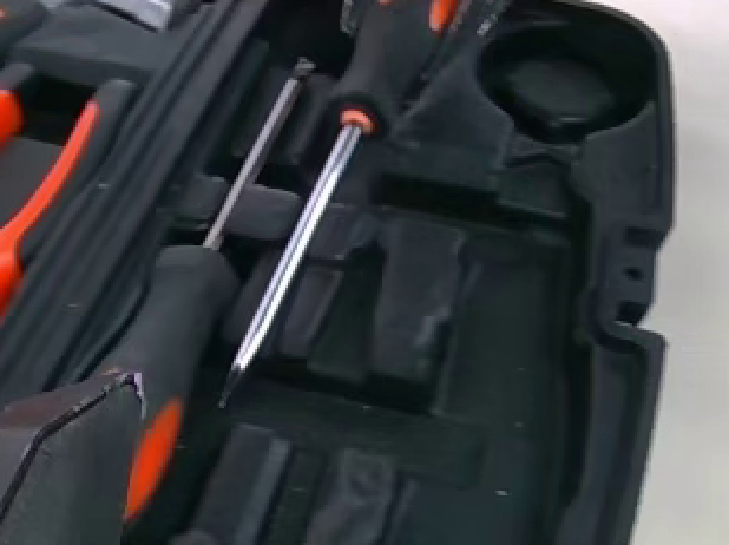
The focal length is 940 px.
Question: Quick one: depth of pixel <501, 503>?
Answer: 21.0 cm

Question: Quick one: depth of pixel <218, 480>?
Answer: 20.9 cm

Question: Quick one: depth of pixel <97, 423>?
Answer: 8.9 cm

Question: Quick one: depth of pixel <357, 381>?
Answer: 23.1 cm

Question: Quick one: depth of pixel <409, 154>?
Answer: 27.5 cm

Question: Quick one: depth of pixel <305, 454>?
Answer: 21.5 cm

